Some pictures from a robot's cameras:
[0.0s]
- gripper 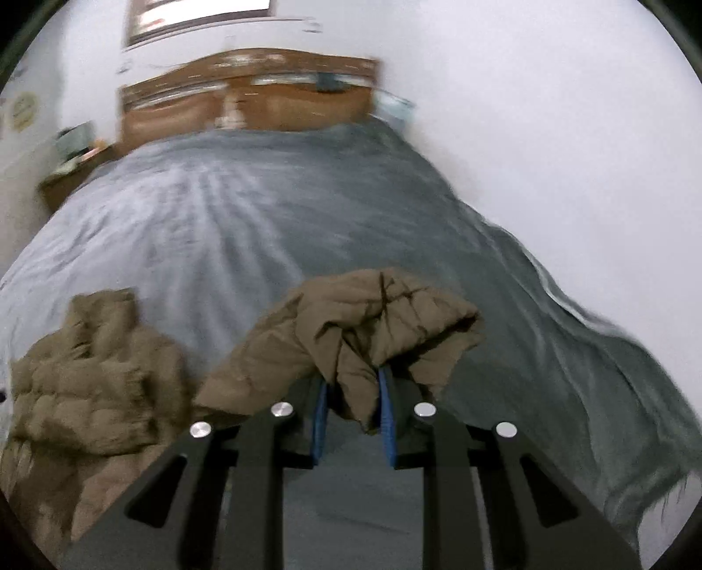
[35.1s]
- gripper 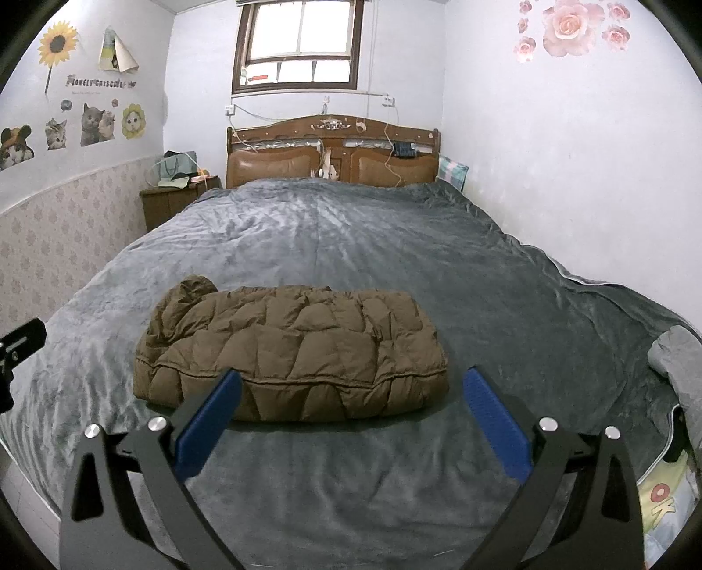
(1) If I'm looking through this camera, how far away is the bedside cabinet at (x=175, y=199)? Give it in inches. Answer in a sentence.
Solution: From the viewpoint of this photo, the bedside cabinet at (x=175, y=199) is 68.4 inches away.
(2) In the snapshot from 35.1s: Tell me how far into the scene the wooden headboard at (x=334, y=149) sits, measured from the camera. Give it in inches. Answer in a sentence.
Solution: The photo places the wooden headboard at (x=334, y=149) at a depth of 77.4 inches.
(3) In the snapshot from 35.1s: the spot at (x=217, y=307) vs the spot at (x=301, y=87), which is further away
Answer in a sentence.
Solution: Of the spot at (x=217, y=307) and the spot at (x=301, y=87), the more distant from the viewpoint is the spot at (x=301, y=87).
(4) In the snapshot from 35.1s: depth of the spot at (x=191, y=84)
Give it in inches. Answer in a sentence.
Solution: The depth of the spot at (x=191, y=84) is 62.1 inches.
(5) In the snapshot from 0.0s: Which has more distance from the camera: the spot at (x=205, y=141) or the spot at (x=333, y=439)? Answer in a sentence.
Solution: Checking the spot at (x=333, y=439) against the spot at (x=205, y=141), the farther from the camera turns out to be the spot at (x=205, y=141).
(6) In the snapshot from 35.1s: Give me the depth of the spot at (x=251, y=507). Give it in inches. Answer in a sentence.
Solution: The range from the camera to the spot at (x=251, y=507) is 9.6 inches.
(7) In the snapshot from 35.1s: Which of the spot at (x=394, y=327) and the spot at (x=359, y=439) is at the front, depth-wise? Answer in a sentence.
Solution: Of the spot at (x=394, y=327) and the spot at (x=359, y=439), nearest the camera position is the spot at (x=359, y=439).
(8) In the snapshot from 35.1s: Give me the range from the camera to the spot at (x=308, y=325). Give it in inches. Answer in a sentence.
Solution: Measured from the camera, the spot at (x=308, y=325) is 16.7 inches away.
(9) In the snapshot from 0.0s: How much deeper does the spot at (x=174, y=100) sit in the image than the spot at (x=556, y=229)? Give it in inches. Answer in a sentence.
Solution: The depth gap between the spot at (x=556, y=229) and the farther spot at (x=174, y=100) is 24.6 inches.
